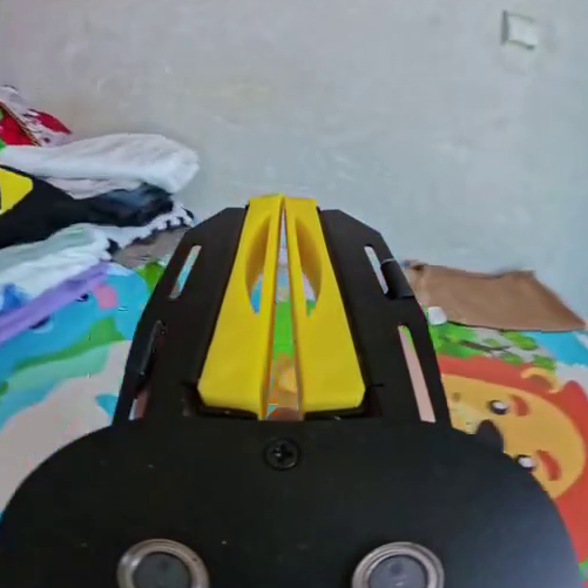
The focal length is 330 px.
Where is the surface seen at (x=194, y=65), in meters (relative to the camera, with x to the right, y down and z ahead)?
(-0.308, -0.675, 0.801)

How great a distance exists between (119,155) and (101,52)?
590mm

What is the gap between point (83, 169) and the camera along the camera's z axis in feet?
1.909

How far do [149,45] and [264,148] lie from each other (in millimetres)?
532

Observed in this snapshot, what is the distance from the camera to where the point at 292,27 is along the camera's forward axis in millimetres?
711

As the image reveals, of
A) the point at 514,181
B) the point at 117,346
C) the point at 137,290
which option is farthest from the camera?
the point at 514,181

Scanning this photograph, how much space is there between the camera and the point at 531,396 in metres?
0.484

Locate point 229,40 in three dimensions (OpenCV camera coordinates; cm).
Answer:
(-19.0, -72.3, 75.2)

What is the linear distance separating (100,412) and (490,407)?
1.812ft

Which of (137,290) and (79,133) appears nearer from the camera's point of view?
(137,290)

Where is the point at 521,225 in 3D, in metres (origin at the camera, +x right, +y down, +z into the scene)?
(0.697, -0.164, 0.862)

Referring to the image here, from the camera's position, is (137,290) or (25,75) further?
(25,75)

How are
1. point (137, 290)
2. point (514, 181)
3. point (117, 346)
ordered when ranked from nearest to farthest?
point (117, 346) < point (137, 290) < point (514, 181)

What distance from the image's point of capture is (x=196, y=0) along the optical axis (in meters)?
0.700

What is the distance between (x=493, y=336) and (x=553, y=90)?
717 millimetres

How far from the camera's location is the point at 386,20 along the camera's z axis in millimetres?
659

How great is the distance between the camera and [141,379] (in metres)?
0.068

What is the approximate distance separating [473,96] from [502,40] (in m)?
0.196

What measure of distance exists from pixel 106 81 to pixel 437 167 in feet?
3.697

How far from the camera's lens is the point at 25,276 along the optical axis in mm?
406

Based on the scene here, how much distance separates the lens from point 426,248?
944mm

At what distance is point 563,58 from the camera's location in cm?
59.5

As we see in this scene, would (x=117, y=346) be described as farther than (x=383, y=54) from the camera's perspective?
No
